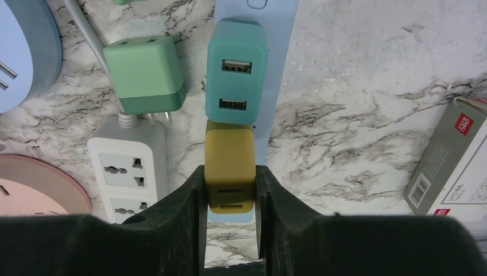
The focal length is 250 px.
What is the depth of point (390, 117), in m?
0.203
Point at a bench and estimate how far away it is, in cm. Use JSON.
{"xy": [356, 87], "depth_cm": 18.8}
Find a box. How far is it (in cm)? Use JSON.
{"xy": [453, 160], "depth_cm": 19.0}
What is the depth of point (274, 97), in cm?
16.2
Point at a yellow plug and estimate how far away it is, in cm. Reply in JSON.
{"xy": [230, 166], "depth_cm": 12.6}
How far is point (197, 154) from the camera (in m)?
0.225
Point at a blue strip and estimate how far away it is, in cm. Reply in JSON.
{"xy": [281, 52], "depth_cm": 14.5}
